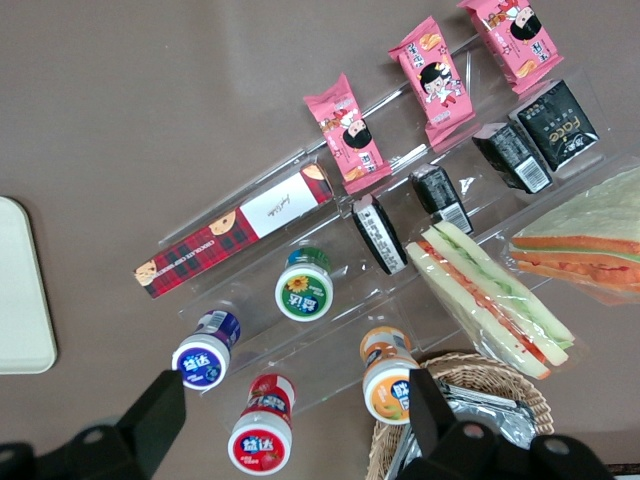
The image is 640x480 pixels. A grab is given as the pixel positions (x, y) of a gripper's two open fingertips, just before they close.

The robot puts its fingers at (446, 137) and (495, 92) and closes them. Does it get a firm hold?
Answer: No

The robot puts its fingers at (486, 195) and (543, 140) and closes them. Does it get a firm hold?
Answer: Yes

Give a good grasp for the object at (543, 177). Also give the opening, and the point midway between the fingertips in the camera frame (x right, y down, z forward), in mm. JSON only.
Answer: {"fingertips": [[505, 115], [510, 199]], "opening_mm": 83, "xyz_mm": [184, -83, 385]}

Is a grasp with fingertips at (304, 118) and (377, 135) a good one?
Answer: Yes

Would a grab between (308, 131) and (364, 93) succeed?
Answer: Yes

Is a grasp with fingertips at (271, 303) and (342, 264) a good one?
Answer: Yes

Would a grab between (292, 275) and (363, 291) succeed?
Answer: No

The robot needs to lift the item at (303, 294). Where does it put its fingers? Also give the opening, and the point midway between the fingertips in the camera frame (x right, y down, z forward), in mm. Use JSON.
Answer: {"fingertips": [[268, 277], [342, 290]], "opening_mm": 76, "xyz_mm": [-19, 44, 392]}

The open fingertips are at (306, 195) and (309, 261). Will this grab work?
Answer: No

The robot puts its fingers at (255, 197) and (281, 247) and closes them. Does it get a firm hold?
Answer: No

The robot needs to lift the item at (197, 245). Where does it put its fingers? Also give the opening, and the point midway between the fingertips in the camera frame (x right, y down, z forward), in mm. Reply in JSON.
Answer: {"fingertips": [[221, 203], [251, 251]], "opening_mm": 64, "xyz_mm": [-99, -14, 436]}

